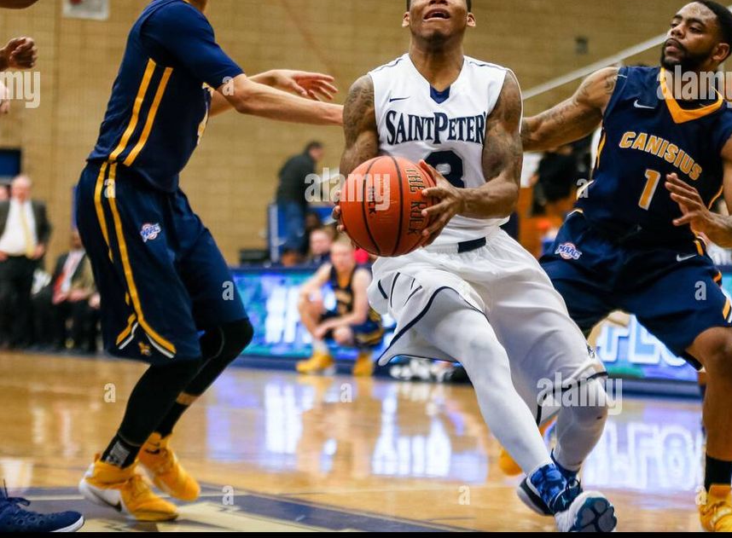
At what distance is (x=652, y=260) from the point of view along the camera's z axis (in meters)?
5.26

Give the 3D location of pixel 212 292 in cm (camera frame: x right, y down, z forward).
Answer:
(-60, 9, 495)

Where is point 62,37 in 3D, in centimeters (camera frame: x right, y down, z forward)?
(-435, -332, 1801)

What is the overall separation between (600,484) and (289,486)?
150 cm

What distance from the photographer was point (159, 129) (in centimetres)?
484

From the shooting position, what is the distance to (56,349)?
649 inches

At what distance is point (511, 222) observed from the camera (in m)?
11.4

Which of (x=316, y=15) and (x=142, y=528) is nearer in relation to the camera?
(x=142, y=528)

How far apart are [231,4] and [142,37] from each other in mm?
13907

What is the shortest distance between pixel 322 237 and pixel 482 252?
8884mm

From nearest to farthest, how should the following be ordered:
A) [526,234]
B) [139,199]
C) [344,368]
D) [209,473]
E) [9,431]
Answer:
[139,199], [209,473], [9,431], [344,368], [526,234]

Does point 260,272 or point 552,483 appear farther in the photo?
point 260,272

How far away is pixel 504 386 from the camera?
4.31m

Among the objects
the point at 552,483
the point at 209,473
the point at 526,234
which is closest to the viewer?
the point at 552,483

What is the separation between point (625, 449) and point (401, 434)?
4.66 ft

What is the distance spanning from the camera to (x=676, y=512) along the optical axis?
5382mm

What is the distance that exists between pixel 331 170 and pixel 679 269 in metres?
13.3

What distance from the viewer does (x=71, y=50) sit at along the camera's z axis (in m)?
18.1

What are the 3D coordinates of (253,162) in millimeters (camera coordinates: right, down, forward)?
(-1670, -1587, 18809)

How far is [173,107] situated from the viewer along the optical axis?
16.0ft

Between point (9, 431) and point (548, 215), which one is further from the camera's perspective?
point (548, 215)

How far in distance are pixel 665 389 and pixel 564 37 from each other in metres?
10.3

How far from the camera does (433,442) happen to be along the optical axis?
7.67 metres
